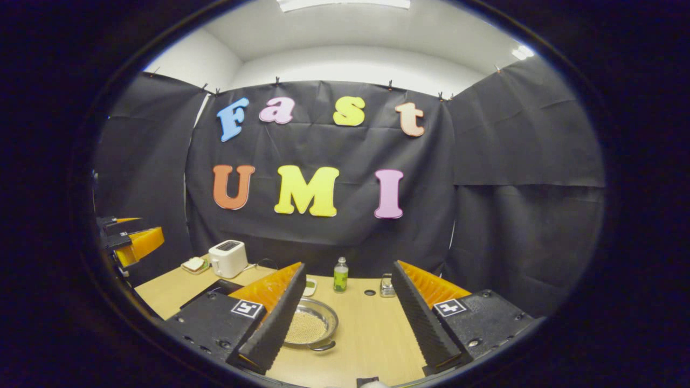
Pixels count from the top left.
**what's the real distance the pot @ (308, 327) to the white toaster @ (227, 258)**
495 mm

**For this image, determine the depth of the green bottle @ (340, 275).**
662 mm

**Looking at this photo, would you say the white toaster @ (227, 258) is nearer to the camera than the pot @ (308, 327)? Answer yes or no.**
no

